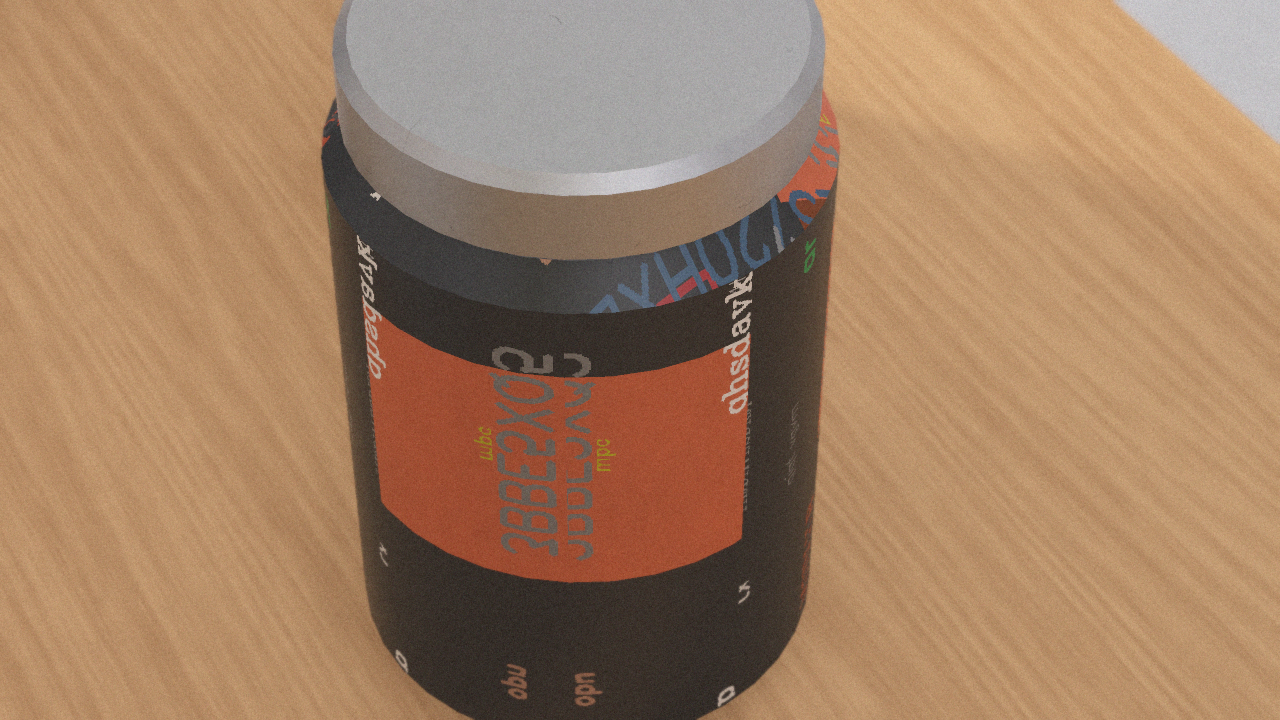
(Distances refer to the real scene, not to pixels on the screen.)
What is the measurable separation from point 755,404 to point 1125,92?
0.638ft

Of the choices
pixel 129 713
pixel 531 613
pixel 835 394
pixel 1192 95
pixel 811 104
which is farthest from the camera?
pixel 1192 95

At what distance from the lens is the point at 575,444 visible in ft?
1.21

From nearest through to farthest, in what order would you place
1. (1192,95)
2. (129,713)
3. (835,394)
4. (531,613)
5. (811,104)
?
(811,104)
(531,613)
(129,713)
(835,394)
(1192,95)

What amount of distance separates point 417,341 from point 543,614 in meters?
0.05

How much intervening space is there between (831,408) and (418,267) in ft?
0.45

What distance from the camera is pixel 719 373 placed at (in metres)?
0.37

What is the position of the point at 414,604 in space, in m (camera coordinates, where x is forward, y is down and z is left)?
(0.409, 0.038, 0.035)

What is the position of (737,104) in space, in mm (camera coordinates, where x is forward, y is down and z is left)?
(352, -34, -13)

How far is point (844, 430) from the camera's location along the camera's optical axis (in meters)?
0.47

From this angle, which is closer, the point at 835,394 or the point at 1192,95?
the point at 835,394

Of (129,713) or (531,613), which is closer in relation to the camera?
(531,613)

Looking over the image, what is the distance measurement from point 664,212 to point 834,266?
6.37 inches

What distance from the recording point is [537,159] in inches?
13.53

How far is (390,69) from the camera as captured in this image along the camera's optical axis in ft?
1.17

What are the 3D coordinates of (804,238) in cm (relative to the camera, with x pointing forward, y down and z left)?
(36.5, -1.7, -2.3)

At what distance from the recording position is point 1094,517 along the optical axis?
18.04 inches

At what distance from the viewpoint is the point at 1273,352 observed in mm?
488

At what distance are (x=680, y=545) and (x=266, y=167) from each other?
0.561 feet

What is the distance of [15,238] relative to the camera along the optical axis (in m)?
0.51

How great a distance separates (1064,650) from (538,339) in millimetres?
127

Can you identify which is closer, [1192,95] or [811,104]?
[811,104]

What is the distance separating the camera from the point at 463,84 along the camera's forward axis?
355 millimetres
